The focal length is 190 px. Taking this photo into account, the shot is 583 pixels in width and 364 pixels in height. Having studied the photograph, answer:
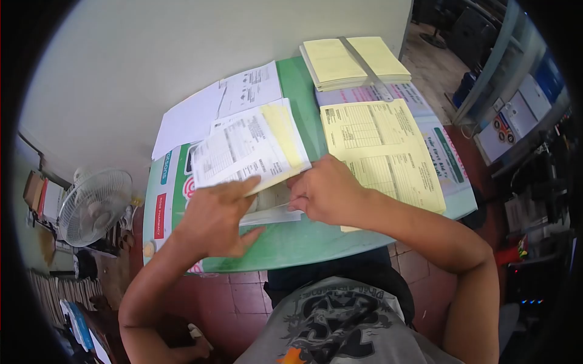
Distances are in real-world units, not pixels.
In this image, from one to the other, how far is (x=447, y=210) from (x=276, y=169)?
35.5 centimetres

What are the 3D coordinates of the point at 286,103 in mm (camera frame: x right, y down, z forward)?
(-26, -196, 415)

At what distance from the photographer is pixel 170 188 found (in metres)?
0.420

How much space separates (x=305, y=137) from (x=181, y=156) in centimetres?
35.7

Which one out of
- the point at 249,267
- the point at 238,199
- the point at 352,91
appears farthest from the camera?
the point at 352,91

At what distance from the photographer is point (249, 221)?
1.105ft

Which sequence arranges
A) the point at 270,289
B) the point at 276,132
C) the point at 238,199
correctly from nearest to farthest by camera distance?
1. the point at 238,199
2. the point at 276,132
3. the point at 270,289

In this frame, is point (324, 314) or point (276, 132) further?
point (276, 132)

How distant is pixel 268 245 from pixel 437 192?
1.115 ft

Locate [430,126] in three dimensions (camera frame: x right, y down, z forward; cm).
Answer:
(33.3, -14.8, 36.1)

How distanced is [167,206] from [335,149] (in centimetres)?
43.4

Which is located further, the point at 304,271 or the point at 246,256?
the point at 304,271

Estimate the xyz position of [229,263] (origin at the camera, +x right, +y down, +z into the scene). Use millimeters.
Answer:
(-133, 154, 328)

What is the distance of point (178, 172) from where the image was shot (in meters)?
0.437

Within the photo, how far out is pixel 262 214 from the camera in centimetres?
32.1

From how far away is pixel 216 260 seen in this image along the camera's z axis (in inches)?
13.12

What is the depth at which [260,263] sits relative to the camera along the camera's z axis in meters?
0.320

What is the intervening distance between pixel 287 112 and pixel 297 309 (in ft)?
1.368

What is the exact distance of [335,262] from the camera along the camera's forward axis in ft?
1.434

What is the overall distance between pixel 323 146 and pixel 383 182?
0.490ft

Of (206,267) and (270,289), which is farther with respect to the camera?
(270,289)

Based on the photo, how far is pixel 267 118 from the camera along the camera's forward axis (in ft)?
1.326

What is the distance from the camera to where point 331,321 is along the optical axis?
0.247m
